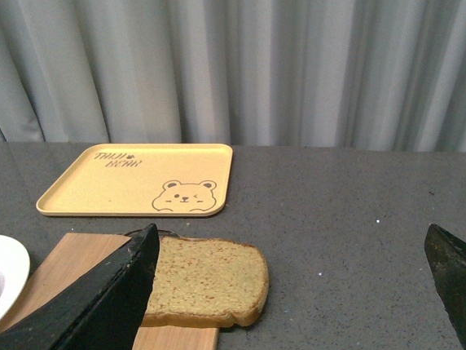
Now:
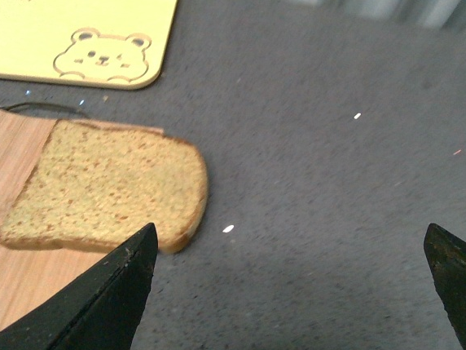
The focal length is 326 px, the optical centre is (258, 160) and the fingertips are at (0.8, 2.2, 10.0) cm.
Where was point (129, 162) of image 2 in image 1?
[212, 261]
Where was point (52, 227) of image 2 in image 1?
[164, 306]
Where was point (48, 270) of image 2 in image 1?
[159, 340]
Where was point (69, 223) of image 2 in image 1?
[175, 303]
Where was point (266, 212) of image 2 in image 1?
[315, 296]
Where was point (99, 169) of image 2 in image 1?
[192, 266]
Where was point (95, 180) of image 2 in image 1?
[190, 274]
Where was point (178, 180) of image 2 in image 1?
[247, 271]
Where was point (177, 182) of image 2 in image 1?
[246, 272]
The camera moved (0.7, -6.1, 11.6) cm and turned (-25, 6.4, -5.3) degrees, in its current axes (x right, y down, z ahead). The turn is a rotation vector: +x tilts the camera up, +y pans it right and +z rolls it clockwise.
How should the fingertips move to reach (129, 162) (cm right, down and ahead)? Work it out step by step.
Same point in image 1: (212, 261)
Lens distortion: small
With the camera's turn undone = (212, 261) rotated by (25, -6.4, 5.3) degrees = (173, 110)
Shift in y = 110 - 162 = -52 px
Pixels from centre = 110 - 160 = -50 px
Depth = (focal length * move down - pixels from centre * move ahead) / shift = (326 * (-6.1) - (-50) * 11.6) / (-52) = (-1988.6 - (-580)) / (-52) = -1408.6 / (-52) = 27.1 cm
Right of the camera = (x - centre x) * depth / focal length = (129 - 258) * 27.1 / 326 = -10.7 cm
Down from the camera = (y - centre y) * depth / focal length = (162 - 160) * 27.1 / 326 = 0.2 cm
From the fingertips = (right, down, depth) - fingertips = (-10.7, 0.2, 27.1) - (0.8, 2.2, 10.0) = (-11.5, -2.0, 17.1) cm
If I closed now, would that point be between the fingertips? no
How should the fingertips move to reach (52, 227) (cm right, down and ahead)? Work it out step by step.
Same point in image 1: (164, 306)
Lens distortion: small
With the camera's turn undone = (164, 306) rotated by (25, -6.4, 5.3) degrees = (126, 147)
Shift in y = 147 - 227 = -80 px
Pixels from centre = 147 - 160 = -13 px
Depth = (focal length * move down - pixels from centre * move ahead) / shift = (326 * (-6.1) - (-13) * 11.6) / (-80) = (-1988.6 - (-150.8)) / (-80) = -1837.8 / (-80) = 23.0 cm
Right of the camera: about -14.7 cm
Down from the camera: about 4.8 cm
From the fingertips = (right, down, depth) - fingertips = (-14.7, 4.8, 23.0) - (0.8, 2.2, 10.0) = (-15.5, 2.6, 13.0) cm
If I closed now, would that point be between the fingertips? no
